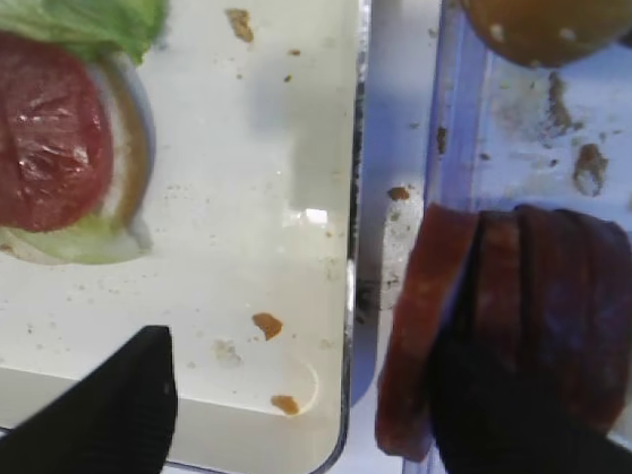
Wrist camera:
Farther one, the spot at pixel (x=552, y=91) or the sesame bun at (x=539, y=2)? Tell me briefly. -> The spot at pixel (x=552, y=91), by depth.
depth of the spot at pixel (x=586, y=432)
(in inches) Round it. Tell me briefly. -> Somewhere near 3 inches.
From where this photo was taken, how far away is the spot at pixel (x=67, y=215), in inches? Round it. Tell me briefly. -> Its depth is about 7 inches.
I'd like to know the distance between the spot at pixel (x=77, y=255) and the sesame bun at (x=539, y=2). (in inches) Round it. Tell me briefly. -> Straight line: 6 inches.
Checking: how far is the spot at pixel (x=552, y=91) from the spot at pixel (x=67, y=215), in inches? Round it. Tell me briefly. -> They're about 6 inches apart.
